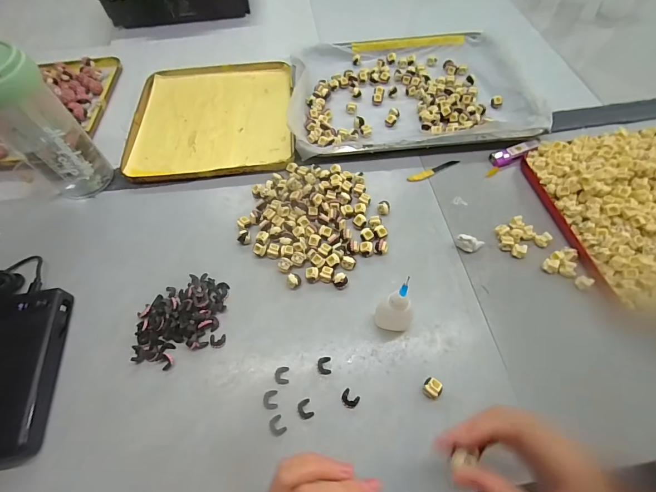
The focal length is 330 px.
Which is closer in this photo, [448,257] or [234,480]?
[234,480]

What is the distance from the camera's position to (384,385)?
0.321 meters

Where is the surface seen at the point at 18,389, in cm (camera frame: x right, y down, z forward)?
(-28.5, 13.3, 30.9)

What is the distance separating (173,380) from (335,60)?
0.541 meters

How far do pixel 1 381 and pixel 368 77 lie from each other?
0.600 m

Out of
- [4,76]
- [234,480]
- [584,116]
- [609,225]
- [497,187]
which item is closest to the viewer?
[234,480]

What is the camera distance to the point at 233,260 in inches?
15.68

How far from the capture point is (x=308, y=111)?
1.648 ft

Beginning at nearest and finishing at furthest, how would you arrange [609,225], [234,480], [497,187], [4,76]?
[234,480], [4,76], [609,225], [497,187]

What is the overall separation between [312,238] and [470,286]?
18.6 centimetres

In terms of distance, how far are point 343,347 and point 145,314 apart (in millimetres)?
218

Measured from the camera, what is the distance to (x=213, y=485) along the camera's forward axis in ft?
0.934

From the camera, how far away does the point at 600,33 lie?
65.3 cm

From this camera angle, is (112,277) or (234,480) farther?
(112,277)

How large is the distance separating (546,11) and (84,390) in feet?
3.256

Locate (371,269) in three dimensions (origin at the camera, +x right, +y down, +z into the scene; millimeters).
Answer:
(50, 27, 385)

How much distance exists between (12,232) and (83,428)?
284mm

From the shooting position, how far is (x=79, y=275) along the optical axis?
39.2cm

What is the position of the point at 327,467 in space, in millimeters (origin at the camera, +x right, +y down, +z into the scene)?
(0, 148, 224)

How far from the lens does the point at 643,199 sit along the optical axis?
0.401m

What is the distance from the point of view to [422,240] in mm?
404

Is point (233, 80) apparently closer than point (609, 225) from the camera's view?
No

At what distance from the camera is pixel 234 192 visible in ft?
1.482
